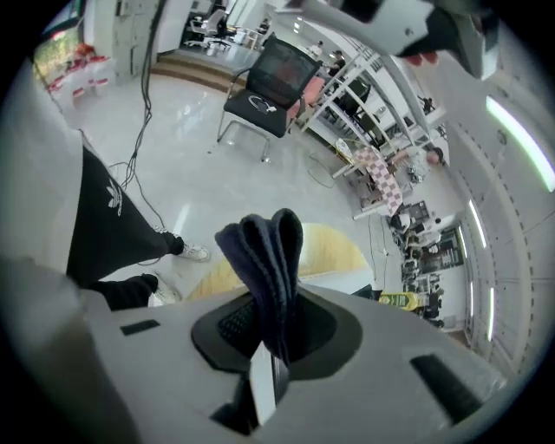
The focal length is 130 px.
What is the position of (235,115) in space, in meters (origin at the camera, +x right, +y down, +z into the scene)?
(-0.517, -1.236, 1.304)

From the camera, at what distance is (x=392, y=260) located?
2455 mm

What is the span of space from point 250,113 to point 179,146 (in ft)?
2.129

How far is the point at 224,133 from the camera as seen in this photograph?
1134 mm

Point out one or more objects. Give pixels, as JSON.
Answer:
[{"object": "folded dark blue cloth", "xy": [262, 246]}]

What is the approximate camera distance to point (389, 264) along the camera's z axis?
2.291 meters

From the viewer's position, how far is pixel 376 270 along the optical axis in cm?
186.8

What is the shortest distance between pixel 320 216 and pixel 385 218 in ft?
9.366

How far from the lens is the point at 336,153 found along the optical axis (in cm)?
242.0

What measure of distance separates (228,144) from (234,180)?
431 mm

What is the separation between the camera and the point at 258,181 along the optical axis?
46.29 inches

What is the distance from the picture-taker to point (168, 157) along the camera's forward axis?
2.609 ft

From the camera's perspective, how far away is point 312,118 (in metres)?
1.808

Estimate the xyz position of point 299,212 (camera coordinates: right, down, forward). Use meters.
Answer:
(0.220, -0.060, 1.324)

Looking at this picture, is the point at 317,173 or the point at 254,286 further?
the point at 317,173

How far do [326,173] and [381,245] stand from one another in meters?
1.914

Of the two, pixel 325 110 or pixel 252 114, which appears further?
pixel 325 110

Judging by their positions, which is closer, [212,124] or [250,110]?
[250,110]
